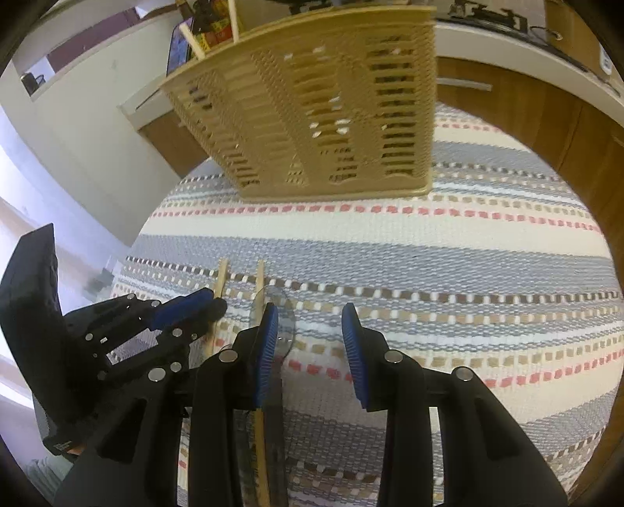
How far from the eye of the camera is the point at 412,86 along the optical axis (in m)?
0.102

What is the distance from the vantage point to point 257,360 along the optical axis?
7.9cm

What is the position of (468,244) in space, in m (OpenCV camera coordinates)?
(0.115, -0.007, 0.149)

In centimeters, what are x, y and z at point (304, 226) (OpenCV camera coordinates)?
(-0.5, -2.3, 19.8)

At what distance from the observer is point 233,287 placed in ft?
0.626

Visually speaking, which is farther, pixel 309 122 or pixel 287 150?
pixel 287 150

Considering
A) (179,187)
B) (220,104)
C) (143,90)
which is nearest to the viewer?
(220,104)

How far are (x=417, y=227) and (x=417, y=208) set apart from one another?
1.8 centimetres

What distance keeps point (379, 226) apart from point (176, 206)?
25.3 centimetres

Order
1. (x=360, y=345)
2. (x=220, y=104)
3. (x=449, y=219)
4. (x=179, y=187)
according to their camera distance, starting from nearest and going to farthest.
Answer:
(x=360, y=345), (x=220, y=104), (x=449, y=219), (x=179, y=187)

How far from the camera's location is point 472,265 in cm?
14.1

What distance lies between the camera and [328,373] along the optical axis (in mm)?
138

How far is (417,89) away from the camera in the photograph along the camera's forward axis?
0.103 meters

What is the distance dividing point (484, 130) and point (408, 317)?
0.232 meters

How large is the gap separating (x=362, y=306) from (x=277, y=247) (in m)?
0.085

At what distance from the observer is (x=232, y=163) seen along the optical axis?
191mm

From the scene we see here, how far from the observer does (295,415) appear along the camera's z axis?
0.130 m

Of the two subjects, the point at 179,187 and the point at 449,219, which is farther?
the point at 179,187

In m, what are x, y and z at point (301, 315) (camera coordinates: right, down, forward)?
(-0.006, 0.043, 0.163)

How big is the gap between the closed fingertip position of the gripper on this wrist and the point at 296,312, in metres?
0.038

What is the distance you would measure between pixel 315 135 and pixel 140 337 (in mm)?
251

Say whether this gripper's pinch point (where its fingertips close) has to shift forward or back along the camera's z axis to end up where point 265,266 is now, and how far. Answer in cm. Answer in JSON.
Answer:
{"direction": "forward", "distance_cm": 6.2}

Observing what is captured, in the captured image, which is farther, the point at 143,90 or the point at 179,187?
the point at 143,90

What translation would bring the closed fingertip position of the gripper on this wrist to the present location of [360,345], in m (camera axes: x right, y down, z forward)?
(0.018, -0.001, -0.043)

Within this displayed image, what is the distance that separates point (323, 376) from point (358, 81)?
0.178 meters

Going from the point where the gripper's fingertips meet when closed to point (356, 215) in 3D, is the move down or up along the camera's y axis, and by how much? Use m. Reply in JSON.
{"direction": "up", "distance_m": 0.067}

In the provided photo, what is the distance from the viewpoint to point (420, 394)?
0.189 feet
